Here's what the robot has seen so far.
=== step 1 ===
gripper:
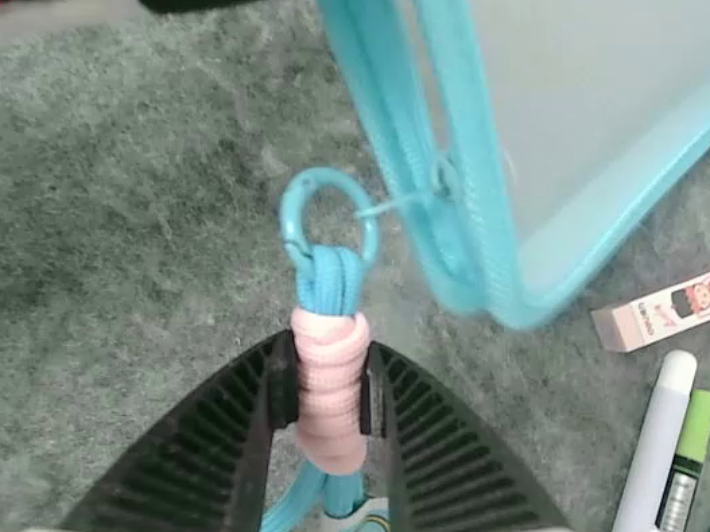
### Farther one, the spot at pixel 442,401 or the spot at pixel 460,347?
The spot at pixel 460,347

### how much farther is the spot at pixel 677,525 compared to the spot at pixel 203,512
~0.128 m

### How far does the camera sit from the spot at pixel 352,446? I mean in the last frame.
~0.134 m

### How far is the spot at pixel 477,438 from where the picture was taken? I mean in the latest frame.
~0.100 m

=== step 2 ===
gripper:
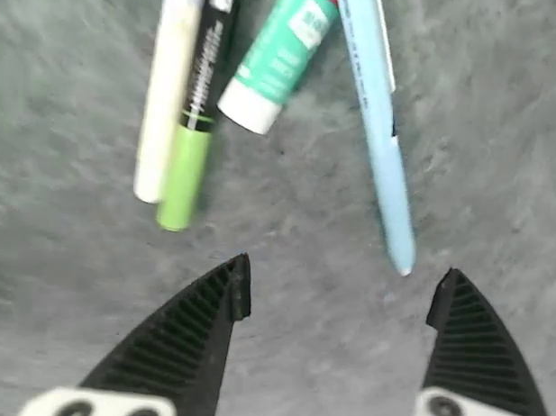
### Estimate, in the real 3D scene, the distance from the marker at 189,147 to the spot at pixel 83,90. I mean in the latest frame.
~0.043 m

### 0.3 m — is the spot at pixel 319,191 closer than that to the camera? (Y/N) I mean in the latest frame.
Y

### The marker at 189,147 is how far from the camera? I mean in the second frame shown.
~0.150 m

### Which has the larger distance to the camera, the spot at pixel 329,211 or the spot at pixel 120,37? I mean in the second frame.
The spot at pixel 329,211

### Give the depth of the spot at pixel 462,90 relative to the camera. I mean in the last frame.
~0.164 m

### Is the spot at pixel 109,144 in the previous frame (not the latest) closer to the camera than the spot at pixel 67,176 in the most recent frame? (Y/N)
N

